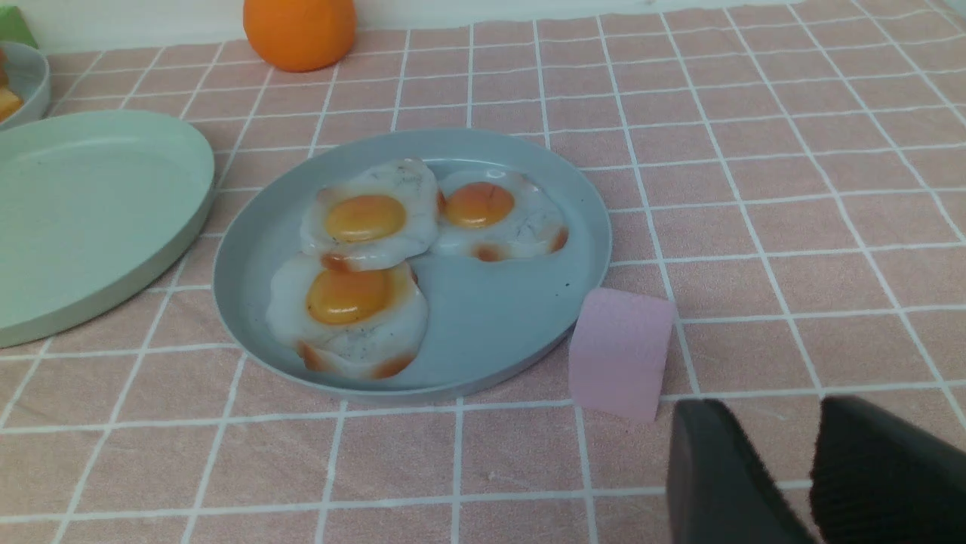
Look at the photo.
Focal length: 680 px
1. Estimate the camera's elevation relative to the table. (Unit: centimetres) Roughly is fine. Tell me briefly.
The lens's height over the table is 23 cm.
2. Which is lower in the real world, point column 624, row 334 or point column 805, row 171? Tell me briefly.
The one that's lower is point column 805, row 171.
